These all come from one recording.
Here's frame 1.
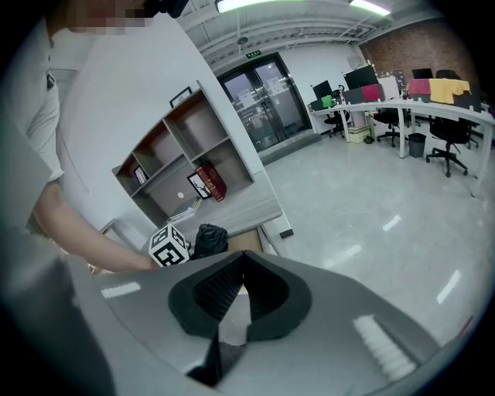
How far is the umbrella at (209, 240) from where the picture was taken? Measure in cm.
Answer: 24.4 centimetres
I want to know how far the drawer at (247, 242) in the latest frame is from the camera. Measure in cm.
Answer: 49.7 centimetres
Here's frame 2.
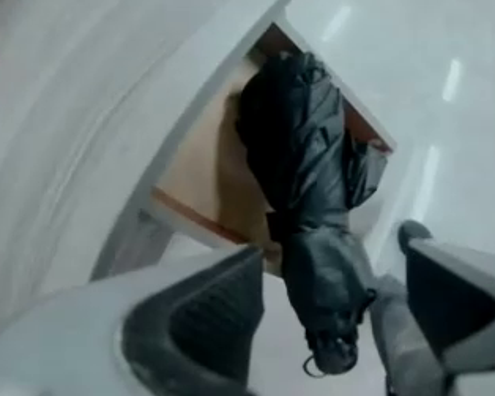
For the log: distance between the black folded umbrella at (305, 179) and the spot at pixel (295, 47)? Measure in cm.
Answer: 16.2 centimetres
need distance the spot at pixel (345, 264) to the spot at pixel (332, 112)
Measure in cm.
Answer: 12.3 centimetres
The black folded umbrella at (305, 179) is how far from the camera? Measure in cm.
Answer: 18.3 centimetres
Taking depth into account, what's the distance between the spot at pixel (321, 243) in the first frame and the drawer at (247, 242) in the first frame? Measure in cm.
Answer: 78.6 centimetres
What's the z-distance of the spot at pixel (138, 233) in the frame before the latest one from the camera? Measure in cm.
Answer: 114.0 centimetres
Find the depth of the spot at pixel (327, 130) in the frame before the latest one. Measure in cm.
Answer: 273.4 centimetres
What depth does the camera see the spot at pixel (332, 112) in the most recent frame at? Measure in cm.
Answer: 18.1 centimetres
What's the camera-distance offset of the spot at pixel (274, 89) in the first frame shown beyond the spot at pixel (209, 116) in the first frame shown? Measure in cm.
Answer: 187.8 centimetres
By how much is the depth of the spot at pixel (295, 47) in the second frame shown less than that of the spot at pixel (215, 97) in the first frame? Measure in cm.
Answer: 32.7 centimetres
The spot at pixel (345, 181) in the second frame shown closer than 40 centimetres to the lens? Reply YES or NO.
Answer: YES
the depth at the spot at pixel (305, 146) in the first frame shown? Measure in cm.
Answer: 286.3 centimetres
